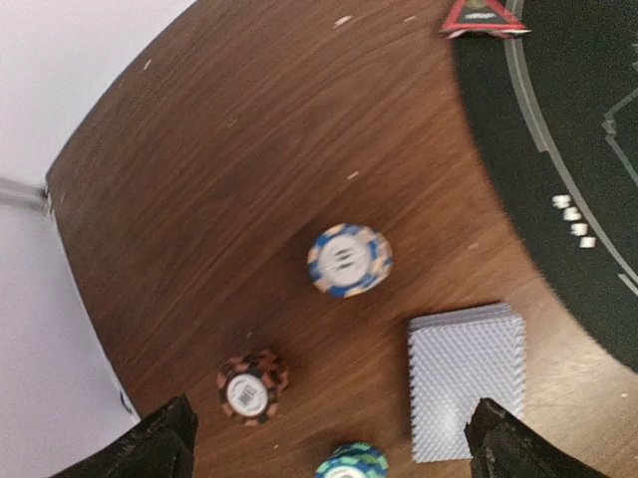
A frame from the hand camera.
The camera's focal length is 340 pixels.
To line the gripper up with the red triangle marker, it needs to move 10.5cm right.
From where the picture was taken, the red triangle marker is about 19.6cm away.
